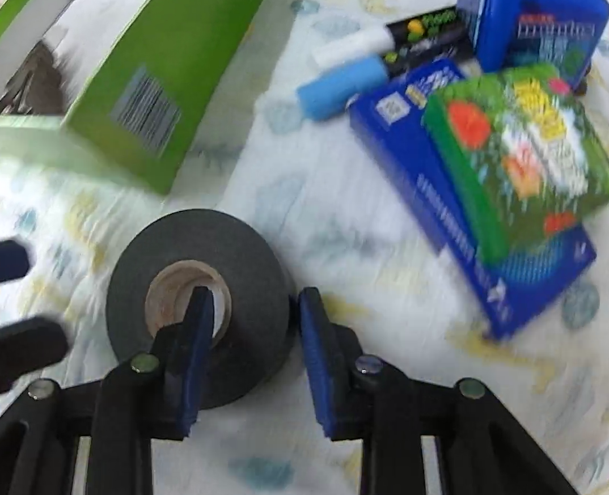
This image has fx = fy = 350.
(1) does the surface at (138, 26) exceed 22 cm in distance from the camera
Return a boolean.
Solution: False
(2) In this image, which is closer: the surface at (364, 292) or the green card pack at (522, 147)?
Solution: The green card pack at (522, 147)
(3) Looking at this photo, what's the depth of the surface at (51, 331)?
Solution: 7.9 cm
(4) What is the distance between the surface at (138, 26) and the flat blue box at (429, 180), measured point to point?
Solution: 12.3 cm
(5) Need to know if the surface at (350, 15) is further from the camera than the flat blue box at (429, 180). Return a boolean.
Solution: True
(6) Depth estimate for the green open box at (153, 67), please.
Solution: 11.7 cm
